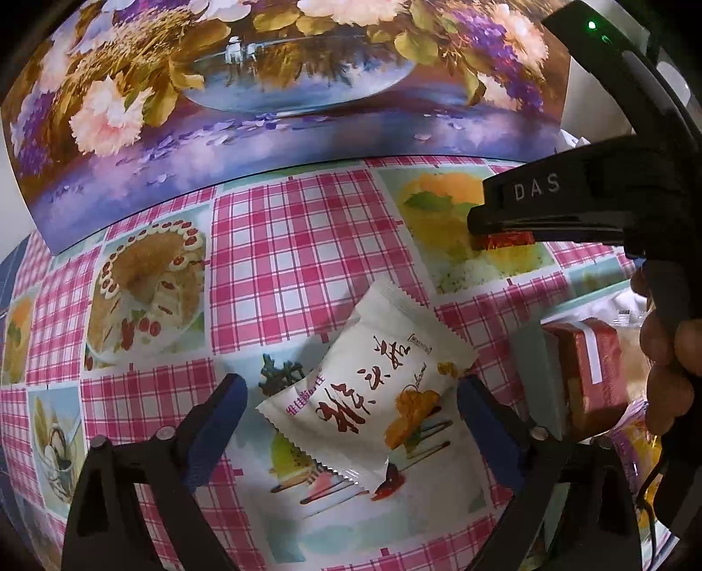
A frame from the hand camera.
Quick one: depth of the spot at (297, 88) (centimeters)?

14.7cm.

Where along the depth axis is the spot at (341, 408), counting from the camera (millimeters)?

104mm.

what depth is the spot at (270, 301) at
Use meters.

0.145m.

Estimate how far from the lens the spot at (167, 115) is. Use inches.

5.1in.

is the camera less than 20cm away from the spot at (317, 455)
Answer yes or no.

Yes.

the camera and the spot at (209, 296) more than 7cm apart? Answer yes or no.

Yes.

